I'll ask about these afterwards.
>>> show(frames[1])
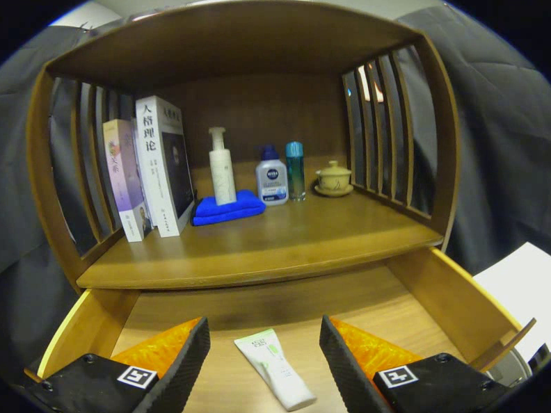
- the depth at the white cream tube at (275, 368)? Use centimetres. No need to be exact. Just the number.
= 20
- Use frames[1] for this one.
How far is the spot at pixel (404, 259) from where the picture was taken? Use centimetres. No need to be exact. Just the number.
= 32
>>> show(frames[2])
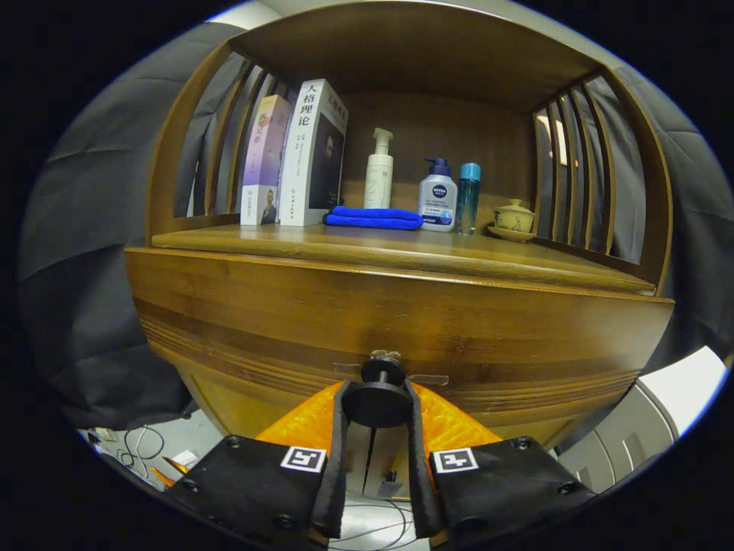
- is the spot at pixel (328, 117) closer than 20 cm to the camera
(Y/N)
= N.
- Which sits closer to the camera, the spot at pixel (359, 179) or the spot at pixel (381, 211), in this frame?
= spot at pixel (381, 211)
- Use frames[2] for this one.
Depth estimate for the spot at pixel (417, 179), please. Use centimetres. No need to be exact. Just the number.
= 47
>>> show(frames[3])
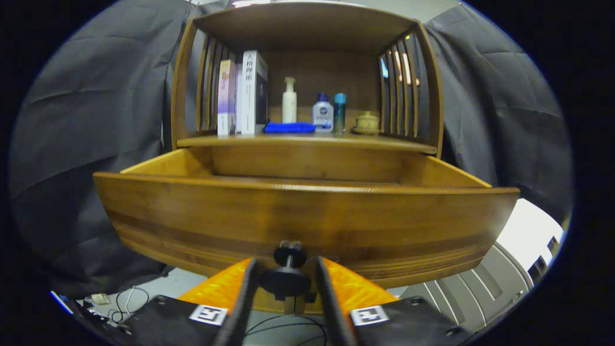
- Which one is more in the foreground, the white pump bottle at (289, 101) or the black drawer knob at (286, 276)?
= black drawer knob
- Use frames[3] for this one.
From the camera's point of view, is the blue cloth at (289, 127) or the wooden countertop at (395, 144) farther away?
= blue cloth
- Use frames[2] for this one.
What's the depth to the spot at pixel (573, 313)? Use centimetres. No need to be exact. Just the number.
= 13
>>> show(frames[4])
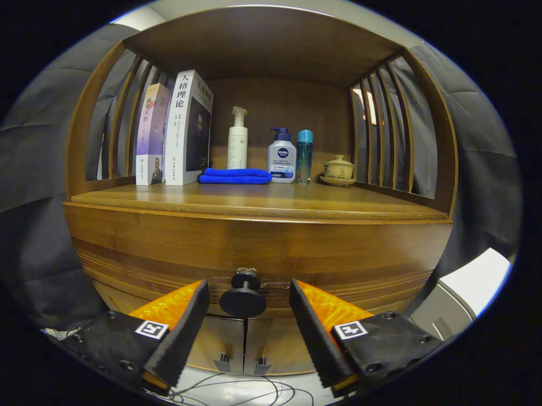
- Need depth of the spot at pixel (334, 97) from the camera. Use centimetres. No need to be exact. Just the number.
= 46
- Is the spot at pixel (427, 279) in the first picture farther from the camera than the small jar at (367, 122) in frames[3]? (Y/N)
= N.
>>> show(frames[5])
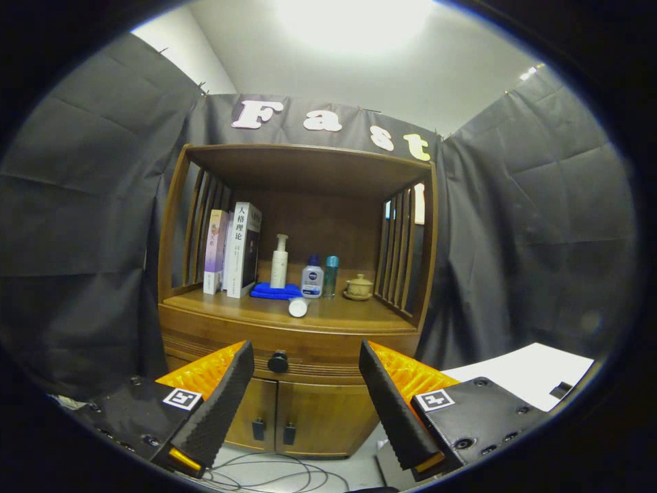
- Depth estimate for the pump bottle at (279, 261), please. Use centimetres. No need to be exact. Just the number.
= 63
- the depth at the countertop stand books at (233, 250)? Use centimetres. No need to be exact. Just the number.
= 51
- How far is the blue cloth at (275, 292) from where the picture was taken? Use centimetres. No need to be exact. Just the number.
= 57
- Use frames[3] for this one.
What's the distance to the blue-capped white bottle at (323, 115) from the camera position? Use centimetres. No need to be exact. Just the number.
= 55
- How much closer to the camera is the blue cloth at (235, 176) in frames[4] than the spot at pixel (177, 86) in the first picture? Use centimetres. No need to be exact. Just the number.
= 11
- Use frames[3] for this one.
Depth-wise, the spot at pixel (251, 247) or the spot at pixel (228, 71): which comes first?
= spot at pixel (251, 247)
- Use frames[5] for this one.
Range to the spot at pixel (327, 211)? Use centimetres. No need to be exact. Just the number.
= 75
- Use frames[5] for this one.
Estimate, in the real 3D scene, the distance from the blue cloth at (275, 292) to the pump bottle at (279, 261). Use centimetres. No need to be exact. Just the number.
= 11
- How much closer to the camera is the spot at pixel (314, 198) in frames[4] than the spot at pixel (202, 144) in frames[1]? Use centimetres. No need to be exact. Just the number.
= 28
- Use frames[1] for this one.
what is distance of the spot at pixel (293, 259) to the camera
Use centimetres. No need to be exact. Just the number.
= 26
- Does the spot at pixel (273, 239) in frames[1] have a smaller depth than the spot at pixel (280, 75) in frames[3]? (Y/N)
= Y.
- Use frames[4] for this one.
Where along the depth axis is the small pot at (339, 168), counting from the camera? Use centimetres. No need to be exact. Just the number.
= 40
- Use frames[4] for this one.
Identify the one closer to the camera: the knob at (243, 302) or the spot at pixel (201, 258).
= knob at (243, 302)
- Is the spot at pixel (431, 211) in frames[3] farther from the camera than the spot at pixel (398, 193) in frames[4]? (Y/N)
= N.
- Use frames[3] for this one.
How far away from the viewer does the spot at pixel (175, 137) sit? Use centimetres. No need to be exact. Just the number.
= 33
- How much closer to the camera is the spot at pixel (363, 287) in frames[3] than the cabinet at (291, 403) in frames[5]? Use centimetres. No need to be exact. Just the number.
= 27
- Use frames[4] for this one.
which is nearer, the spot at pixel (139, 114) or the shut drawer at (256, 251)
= shut drawer at (256, 251)
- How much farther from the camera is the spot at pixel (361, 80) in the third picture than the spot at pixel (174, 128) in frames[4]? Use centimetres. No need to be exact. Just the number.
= 35
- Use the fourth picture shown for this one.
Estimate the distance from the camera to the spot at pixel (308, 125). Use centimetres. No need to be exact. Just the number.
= 48
